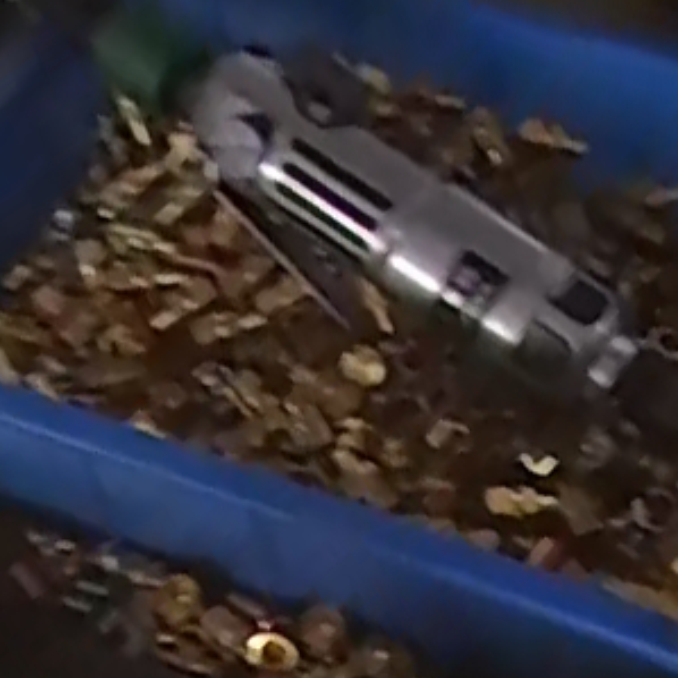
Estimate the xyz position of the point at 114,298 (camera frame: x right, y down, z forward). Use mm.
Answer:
(-75, -13, 436)

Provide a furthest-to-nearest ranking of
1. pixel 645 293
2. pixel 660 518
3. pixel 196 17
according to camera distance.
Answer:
pixel 196 17, pixel 645 293, pixel 660 518

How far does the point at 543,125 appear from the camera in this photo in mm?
441

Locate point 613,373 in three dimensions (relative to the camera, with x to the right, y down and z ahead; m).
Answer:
(0.080, 0.010, 0.366)

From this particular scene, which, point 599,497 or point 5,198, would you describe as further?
point 5,198

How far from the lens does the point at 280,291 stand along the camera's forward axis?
16.56 inches

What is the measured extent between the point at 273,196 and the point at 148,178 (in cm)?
6.9

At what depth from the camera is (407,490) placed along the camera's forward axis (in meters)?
0.38

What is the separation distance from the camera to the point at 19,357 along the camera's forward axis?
1.378 ft

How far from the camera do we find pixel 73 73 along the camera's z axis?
44.4cm

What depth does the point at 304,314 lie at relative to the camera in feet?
1.38

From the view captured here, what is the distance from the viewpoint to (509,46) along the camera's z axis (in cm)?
45.6

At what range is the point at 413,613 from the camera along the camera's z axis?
1.180 feet

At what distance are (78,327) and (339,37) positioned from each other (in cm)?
13.6

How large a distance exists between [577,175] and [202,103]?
0.13 meters

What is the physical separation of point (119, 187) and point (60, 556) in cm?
12.9

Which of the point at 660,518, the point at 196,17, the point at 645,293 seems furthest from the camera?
the point at 196,17

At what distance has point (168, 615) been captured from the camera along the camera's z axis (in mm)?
380

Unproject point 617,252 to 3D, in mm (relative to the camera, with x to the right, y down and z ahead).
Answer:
(92, -28, 419)

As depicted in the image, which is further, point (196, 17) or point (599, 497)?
point (196, 17)

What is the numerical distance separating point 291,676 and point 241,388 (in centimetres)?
9.8

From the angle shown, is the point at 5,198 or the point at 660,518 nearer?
the point at 660,518

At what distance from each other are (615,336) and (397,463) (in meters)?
0.07
